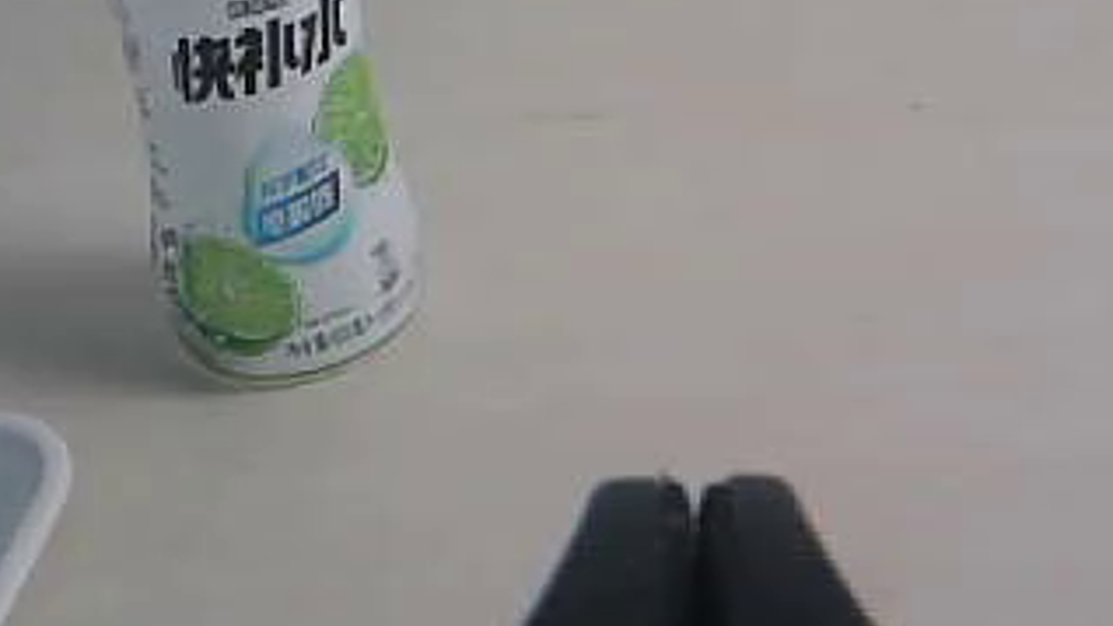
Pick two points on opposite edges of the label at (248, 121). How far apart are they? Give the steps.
True span ≈ 5.9 cm
Edges: (146, 139), (381, 98)
Span in the image = √((381 - 146)² + (139 - 98)²) = 239 px
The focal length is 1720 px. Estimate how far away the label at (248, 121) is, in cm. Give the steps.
Distance from the camera = focal length × true span / span in the image = 1720 × 5.9 / 239 = 42.5 cm
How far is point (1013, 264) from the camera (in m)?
0.489
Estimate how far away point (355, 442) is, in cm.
43.2
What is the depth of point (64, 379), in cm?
46.2
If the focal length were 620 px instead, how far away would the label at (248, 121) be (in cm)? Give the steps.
Distance from the camera = focal length × true span / span in the image = 620 × 5.9 / 239 = 15.3 cm
